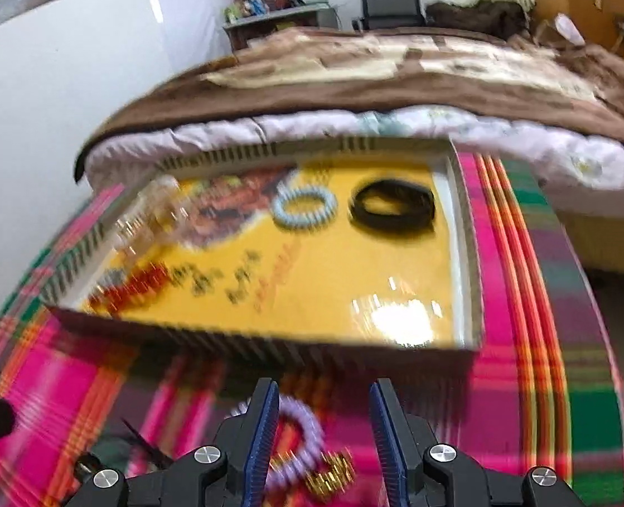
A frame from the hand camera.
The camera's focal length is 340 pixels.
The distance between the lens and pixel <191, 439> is 15.8 cm.
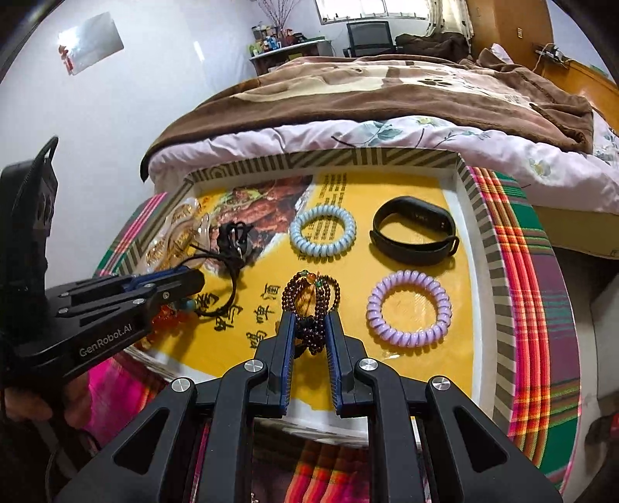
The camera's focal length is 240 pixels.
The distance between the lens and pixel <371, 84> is 63.5 cm.
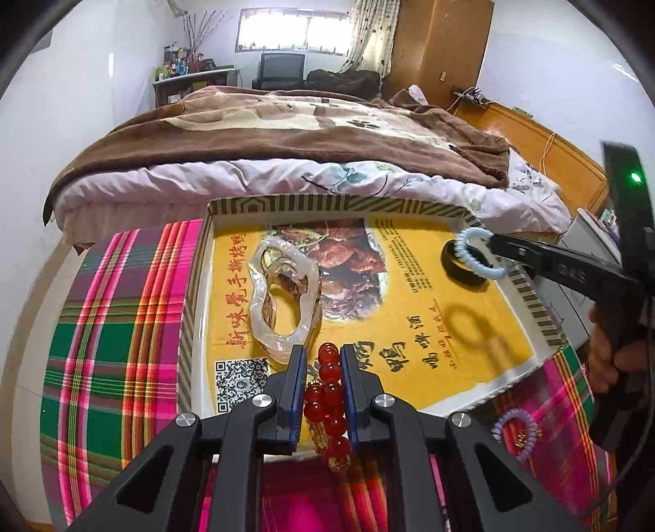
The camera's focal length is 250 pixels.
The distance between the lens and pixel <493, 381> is 17.1 cm.
